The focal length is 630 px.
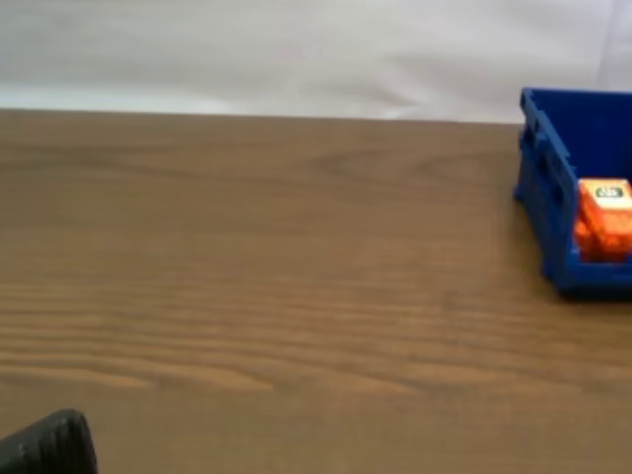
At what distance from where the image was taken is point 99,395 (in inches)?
12.73

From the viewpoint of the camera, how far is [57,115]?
24.40 inches

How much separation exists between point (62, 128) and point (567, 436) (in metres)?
0.50

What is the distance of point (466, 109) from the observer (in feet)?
1.88

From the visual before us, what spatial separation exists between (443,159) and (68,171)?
0.31 meters

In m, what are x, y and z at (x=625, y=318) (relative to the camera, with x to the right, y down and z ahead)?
(0.184, 0.048, 0.355)

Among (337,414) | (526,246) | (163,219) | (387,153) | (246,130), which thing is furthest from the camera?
(246,130)

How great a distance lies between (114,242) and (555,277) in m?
0.29

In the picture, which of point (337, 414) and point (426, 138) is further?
point (426, 138)

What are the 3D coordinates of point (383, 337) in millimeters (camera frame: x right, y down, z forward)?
(39, 56, 350)

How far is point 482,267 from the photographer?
15.79 inches

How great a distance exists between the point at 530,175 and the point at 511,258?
6.1 centimetres

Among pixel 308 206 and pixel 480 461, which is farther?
pixel 308 206

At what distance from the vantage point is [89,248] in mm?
431

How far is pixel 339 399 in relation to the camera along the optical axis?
314mm

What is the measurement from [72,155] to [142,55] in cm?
11.2

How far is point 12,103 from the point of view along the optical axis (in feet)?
2.06

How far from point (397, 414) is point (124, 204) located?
27.2 centimetres

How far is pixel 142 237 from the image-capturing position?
44.1 centimetres

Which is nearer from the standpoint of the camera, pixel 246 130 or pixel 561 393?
pixel 561 393

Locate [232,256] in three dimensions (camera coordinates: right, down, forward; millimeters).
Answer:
(-53, 12, 418)

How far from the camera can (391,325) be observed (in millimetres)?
357

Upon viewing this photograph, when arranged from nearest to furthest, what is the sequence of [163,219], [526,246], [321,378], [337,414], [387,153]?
[337,414]
[321,378]
[526,246]
[163,219]
[387,153]
